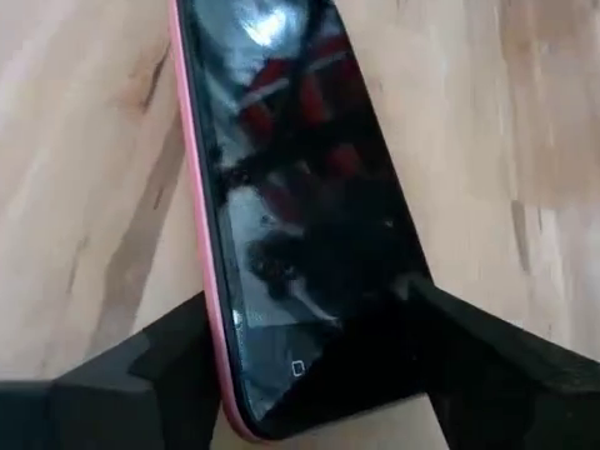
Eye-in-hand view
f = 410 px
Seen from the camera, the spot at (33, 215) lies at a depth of 0.114 m.
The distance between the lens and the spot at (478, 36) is 0.177 m.
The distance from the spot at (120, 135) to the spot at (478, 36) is 0.152 m.
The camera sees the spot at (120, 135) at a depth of 0.128 m.
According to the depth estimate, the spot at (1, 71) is 0.130 m from the camera.
